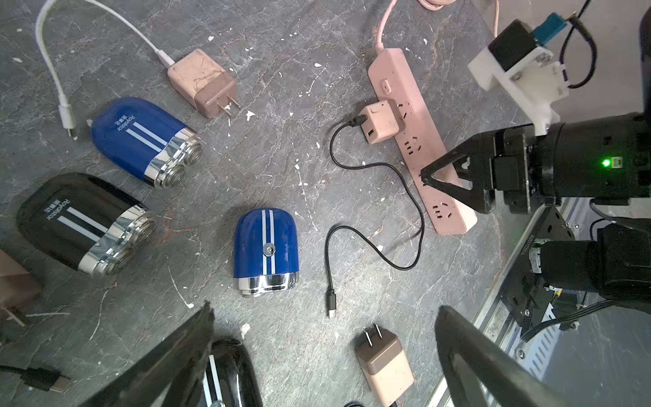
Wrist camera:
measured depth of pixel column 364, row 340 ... 23.7 centimeters.
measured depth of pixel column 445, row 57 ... 37.6 centimeters.
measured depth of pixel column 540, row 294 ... 32.0 centimeters.
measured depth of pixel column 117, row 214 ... 16.4 centimeters.
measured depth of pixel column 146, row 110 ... 18.4 centimeters.
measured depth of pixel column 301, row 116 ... 26.5 centimeters.
